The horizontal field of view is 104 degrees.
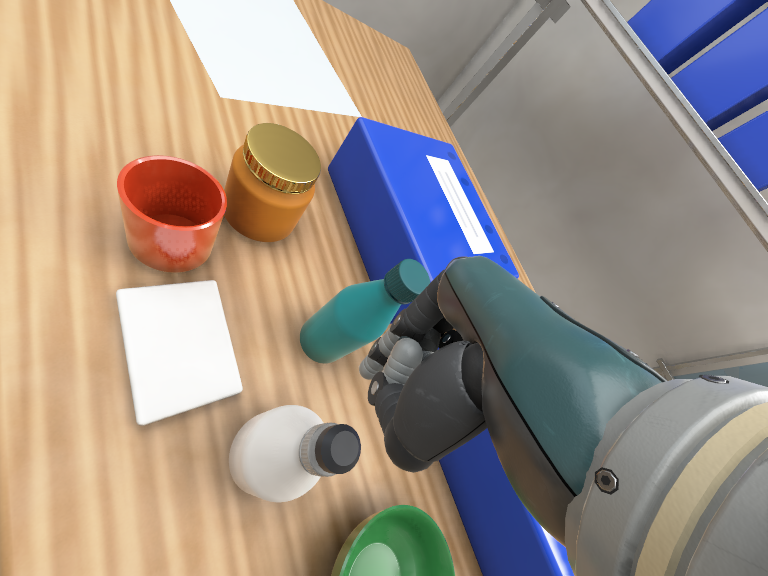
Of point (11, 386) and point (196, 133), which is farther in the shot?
point (196, 133)

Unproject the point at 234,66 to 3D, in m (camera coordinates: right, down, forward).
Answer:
(-0.236, -0.350, 0.474)

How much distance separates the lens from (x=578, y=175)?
1.467 meters

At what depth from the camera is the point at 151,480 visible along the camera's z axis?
23.6cm

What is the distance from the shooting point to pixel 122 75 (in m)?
0.362

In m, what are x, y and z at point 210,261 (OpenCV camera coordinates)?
(-0.191, -0.029, 0.330)

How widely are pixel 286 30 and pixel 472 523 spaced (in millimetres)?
879

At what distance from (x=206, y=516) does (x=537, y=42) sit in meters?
2.134

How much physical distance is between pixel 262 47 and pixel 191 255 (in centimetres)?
46.9

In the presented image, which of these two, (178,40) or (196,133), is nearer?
(196,133)

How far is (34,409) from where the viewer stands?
0.713 ft

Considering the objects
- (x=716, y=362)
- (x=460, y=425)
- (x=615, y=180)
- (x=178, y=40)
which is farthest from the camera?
(x=615, y=180)

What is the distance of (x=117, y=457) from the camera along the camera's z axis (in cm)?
23.1

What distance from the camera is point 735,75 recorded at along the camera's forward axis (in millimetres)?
738

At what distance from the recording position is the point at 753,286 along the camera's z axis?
110.2 cm

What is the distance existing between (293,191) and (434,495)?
1.280ft

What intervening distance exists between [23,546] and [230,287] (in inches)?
8.85

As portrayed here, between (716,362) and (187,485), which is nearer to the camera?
(187,485)

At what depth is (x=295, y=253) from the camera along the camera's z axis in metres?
0.396

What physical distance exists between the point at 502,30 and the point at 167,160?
2075mm

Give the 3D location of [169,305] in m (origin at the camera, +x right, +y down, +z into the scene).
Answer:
(-0.201, 0.016, 0.281)

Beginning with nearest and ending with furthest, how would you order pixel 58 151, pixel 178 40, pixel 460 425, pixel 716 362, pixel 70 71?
pixel 460 425 < pixel 58 151 < pixel 70 71 < pixel 178 40 < pixel 716 362

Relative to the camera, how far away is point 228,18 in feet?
1.684
